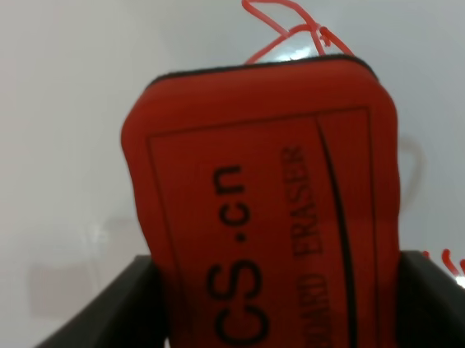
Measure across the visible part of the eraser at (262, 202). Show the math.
Real span ≈ 5.6 cm
Edge pixels: (136, 202), (398, 202)
Apparent span = 398 - 136 = 262 px
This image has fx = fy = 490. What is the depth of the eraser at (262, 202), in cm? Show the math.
Depth = focal length × real span / apparent span = 490 × 5.6 / 262 = 10.5 cm
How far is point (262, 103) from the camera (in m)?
0.100
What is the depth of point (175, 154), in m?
0.102
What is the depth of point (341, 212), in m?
0.106
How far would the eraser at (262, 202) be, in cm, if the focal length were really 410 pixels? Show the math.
Depth = focal length × real span / apparent span = 410 × 5.6 / 262 = 8.8 cm
